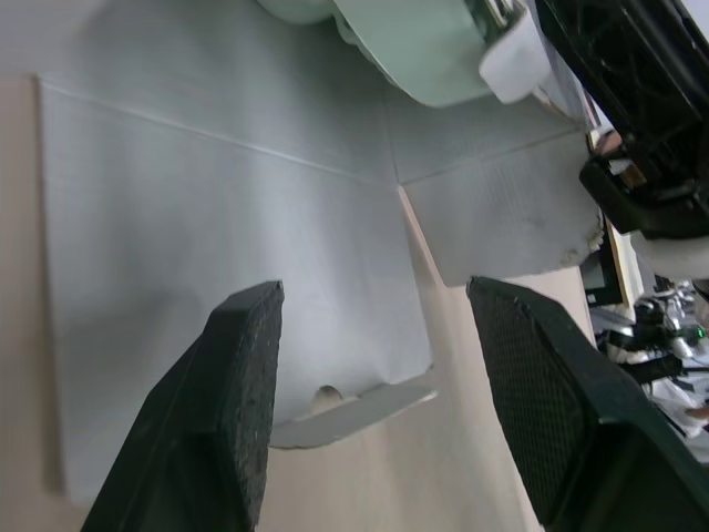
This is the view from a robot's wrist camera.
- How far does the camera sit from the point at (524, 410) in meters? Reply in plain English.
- The camera is 0.075m from the point at (524, 410).
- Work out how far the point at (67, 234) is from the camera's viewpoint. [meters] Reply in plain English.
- The depth is 0.090m.
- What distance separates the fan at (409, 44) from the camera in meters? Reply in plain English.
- The camera is 0.109m from the fan at (409, 44).
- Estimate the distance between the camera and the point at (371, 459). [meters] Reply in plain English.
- 0.158m.
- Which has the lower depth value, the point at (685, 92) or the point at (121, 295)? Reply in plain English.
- It looks like the point at (121, 295) is nearer.
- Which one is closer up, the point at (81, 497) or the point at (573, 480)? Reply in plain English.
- It's the point at (573, 480).
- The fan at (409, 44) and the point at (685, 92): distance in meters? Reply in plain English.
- Around 0.079m.
